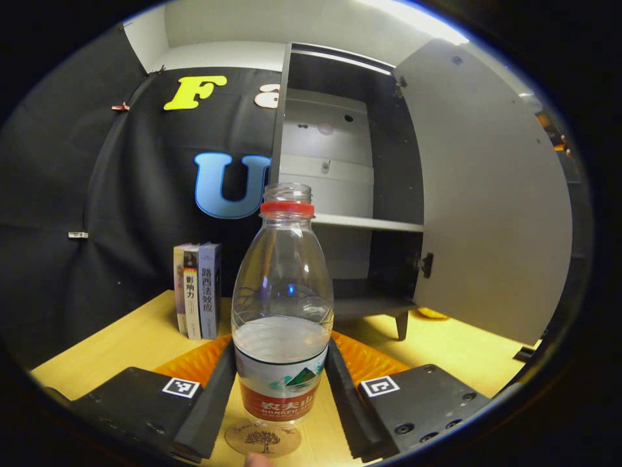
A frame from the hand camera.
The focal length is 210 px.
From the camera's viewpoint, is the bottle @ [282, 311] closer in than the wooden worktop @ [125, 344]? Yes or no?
Yes.
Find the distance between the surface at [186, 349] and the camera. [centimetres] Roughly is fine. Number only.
34
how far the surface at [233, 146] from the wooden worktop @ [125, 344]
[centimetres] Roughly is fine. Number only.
88
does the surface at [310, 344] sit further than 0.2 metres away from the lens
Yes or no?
No.
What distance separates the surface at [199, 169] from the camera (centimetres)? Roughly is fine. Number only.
71
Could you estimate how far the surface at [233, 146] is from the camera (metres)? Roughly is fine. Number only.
0.76
